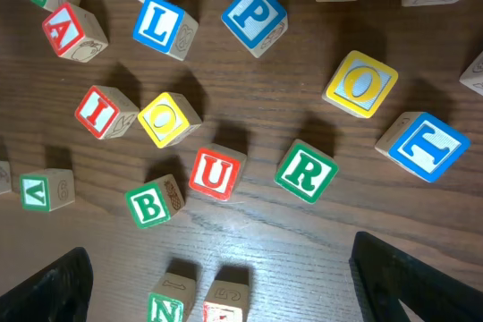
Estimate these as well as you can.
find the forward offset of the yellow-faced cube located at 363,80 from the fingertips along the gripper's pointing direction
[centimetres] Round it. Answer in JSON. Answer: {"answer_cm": 10}
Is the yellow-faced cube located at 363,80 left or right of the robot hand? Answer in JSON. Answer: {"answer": "right"}
